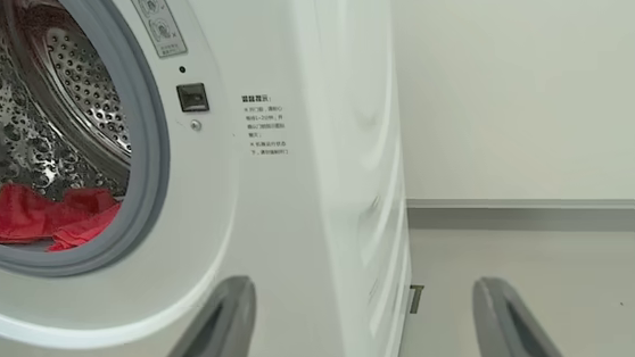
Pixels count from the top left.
How far into the scene is the spot at <167, 157>, counting from the camera?
=> The spot at <167, 157> sits about 18.3 in away.
Of the spot at <157, 223> and the spot at <603, 154>, which is a longer way from the camera?
=> The spot at <603, 154> is more distant.
I want to know how far the spot at <328, 267> is from the spot at <603, 154>.
=> ~26.5 in
what's the real distance the spot at <167, 157> to the spot at <395, 335>
=> About 16.2 in apart.
Judge whether the spot at <461, 312> lies more than 60 in away from the camera. (Y/N)
=> N
